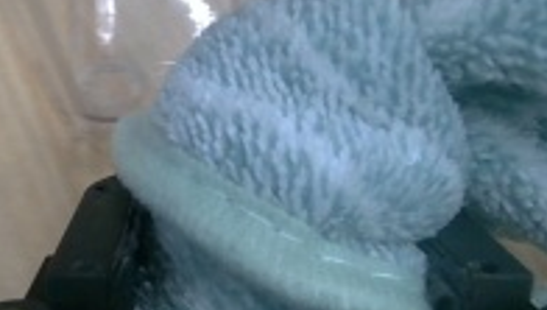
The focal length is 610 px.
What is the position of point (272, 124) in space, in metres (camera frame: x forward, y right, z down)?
(0.079, 0.000, -0.004)

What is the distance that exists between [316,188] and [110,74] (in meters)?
0.089

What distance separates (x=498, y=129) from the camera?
3.57 inches

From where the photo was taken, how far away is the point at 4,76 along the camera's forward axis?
0.475ft

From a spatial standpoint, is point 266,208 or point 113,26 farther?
point 113,26

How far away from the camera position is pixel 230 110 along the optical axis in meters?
0.080

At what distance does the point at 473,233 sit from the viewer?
3.29 inches

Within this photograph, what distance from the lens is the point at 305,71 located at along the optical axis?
8.1 cm

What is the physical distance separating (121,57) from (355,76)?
0.087 metres

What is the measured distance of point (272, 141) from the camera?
0.078 m

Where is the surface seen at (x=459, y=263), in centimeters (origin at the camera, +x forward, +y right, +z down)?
(7.6, 2.2, 1.3)

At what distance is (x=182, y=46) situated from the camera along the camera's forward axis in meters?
0.155

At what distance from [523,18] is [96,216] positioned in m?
0.063

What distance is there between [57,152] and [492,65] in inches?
3.92

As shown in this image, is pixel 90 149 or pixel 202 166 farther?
pixel 90 149

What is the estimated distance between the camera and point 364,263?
3.07 inches

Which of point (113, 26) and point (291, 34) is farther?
point (113, 26)

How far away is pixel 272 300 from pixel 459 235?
2.6 cm

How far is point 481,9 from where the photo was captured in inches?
3.29

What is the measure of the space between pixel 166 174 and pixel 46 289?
0.021m

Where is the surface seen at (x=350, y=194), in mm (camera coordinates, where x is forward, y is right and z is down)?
(77, 9, 5)
